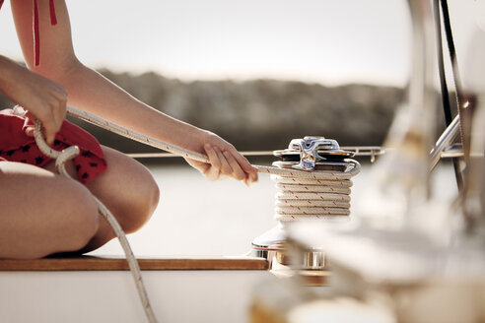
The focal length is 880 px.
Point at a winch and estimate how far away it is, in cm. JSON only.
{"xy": [308, 195], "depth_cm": 151.8}
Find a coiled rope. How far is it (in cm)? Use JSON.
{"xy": [312, 193], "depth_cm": 152.0}
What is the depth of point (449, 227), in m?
0.82
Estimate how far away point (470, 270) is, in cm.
78.9
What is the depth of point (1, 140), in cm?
138.3
